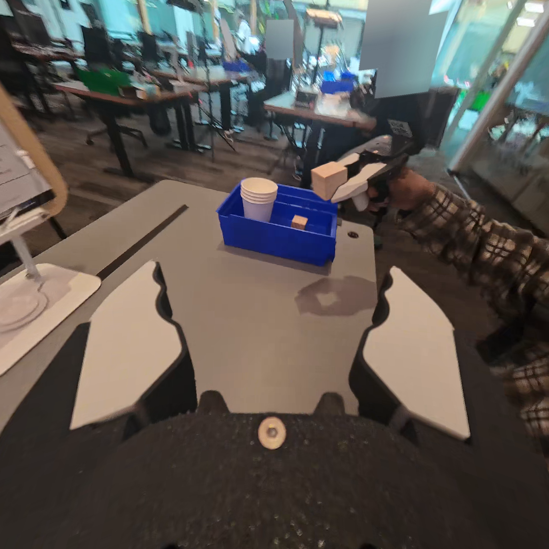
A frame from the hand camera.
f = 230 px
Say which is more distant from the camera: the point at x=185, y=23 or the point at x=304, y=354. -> point at x=185, y=23
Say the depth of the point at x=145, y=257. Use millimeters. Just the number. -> 547
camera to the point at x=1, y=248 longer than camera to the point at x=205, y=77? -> No.
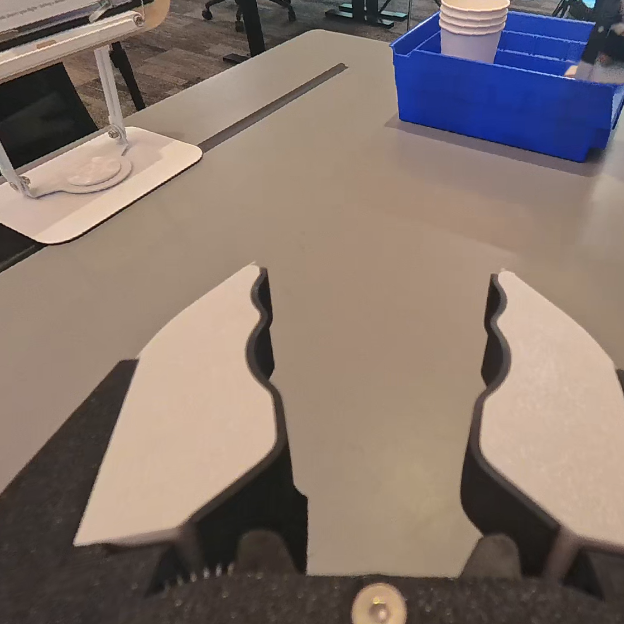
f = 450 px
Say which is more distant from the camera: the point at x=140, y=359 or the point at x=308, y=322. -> point at x=308, y=322
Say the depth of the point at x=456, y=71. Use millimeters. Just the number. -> 533
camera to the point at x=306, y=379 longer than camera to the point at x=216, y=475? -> Yes.
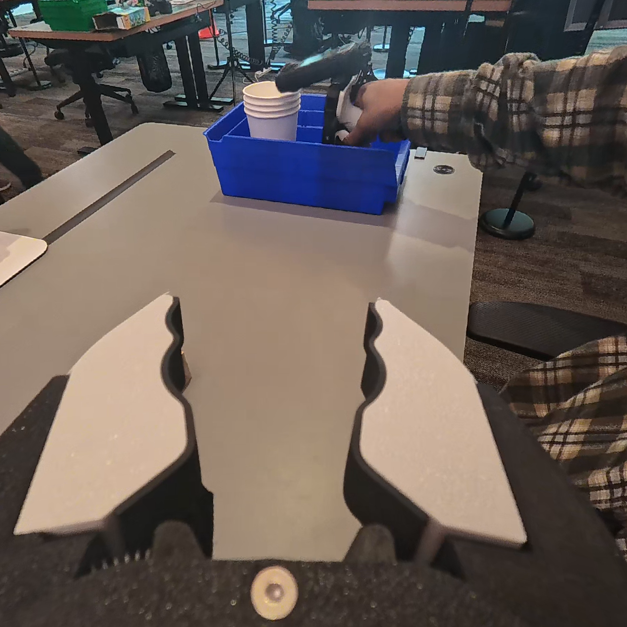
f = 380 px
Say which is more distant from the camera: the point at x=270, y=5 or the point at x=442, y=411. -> point at x=270, y=5
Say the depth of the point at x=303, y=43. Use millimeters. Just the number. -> 4373
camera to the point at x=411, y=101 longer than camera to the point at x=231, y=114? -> No.
